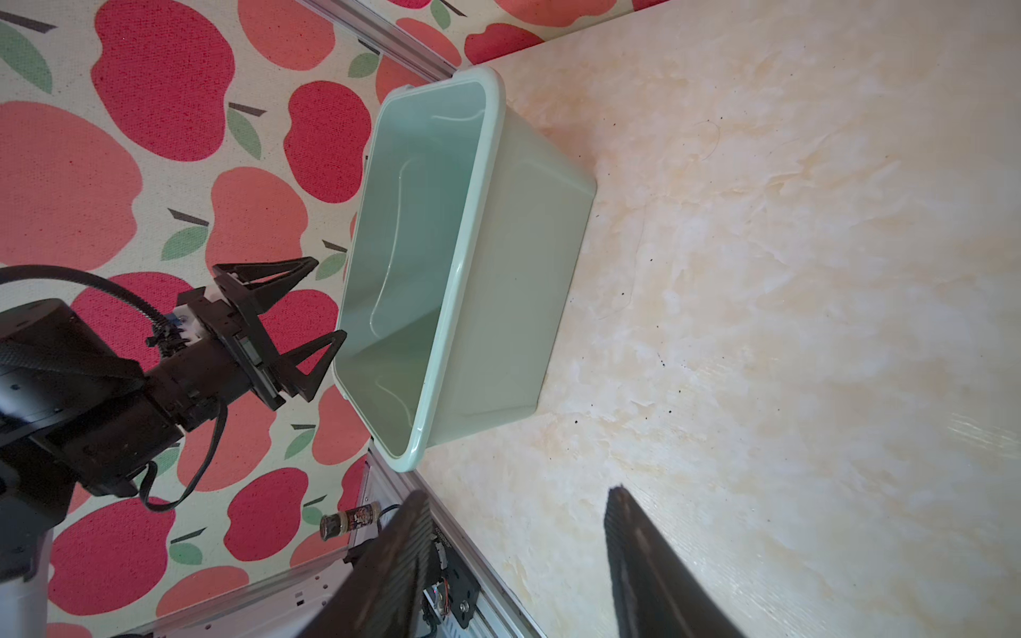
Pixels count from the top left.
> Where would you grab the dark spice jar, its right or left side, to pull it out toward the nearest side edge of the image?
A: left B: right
A: left
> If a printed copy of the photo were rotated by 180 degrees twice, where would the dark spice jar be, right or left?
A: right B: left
B: left
